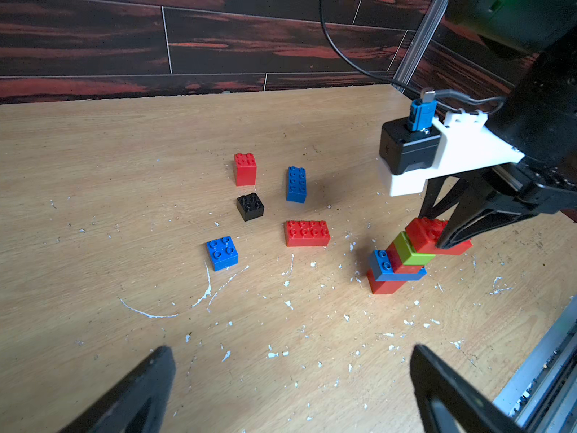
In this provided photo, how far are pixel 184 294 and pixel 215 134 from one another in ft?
1.018

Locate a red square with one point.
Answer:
[244,169]

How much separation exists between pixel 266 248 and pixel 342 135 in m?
0.357

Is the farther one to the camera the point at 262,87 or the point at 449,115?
the point at 262,87

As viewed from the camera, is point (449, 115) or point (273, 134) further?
point (273, 134)

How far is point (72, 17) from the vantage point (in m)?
0.391

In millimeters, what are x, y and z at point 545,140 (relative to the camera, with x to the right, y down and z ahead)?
(180, -50, 172)

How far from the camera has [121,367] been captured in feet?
0.757

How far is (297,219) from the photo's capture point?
39.0 cm

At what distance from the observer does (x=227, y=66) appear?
0.554 m

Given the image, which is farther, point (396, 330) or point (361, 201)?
point (361, 201)

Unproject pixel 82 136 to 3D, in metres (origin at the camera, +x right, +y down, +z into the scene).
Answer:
(-0.345, -0.125, 0.401)

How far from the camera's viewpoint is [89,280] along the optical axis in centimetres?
27.1

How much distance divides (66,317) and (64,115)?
14.14 inches

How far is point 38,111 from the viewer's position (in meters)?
0.414

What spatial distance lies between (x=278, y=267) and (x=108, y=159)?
318mm

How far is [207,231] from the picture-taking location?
34.1 centimetres

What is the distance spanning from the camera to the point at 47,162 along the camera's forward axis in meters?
0.357
